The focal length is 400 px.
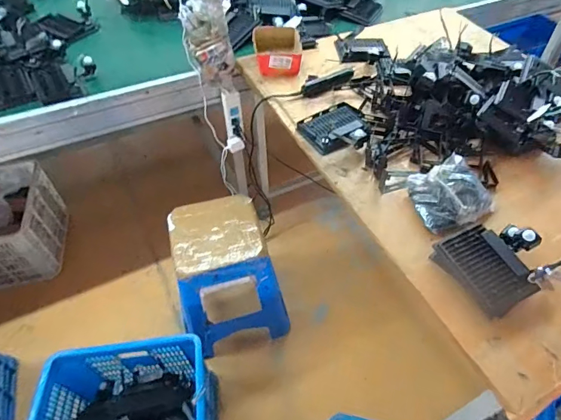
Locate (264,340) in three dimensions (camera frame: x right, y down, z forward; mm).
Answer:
(-56, 504, 1548)

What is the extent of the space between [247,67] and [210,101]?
0.634ft

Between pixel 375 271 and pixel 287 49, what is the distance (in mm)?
996

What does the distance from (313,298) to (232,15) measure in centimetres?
122.6

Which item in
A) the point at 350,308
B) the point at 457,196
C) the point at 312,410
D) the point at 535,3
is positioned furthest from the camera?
the point at 535,3

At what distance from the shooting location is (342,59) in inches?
55.52

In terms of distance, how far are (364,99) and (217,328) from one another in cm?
92.8

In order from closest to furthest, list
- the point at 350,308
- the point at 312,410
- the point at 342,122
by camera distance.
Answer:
the point at 342,122 → the point at 312,410 → the point at 350,308

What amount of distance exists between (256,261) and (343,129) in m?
0.48

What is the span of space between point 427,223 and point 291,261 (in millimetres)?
1027

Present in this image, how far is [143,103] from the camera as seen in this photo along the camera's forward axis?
143.8 centimetres

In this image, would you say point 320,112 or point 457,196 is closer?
point 457,196

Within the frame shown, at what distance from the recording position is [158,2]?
5.672 ft

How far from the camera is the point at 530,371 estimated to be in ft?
2.27

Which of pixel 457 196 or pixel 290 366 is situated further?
pixel 290 366

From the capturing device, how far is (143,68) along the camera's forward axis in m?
1.58

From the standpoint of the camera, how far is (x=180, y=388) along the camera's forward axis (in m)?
1.28

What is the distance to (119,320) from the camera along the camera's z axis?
1840mm

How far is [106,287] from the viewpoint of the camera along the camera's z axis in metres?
1.78

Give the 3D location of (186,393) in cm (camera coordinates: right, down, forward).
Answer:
(-29.0, 57.2, 127.1)

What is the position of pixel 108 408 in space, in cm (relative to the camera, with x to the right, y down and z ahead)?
(-52.6, 61.3, 128.2)

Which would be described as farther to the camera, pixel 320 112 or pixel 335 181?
pixel 320 112

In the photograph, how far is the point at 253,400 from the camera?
4.701 ft
